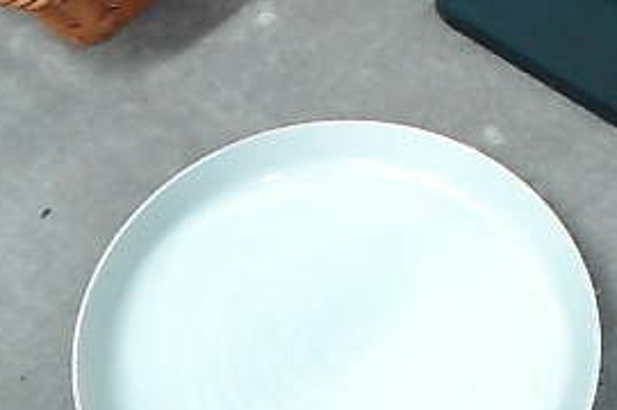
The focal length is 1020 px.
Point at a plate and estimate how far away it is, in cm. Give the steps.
Location: (354, 301)
Endpoints: (74, 363), (600, 339)
Size in pixels = √((600 − 74)² + (363 − 339)²) = 527 px
Actual size ≈ 18.3 cm
Distance from the camera = focal length × actual size / size in pixels = 1020 × 18.3 / 527 = 35.4 cm
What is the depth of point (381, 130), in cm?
40.5
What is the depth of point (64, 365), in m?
0.39
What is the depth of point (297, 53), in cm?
45.9
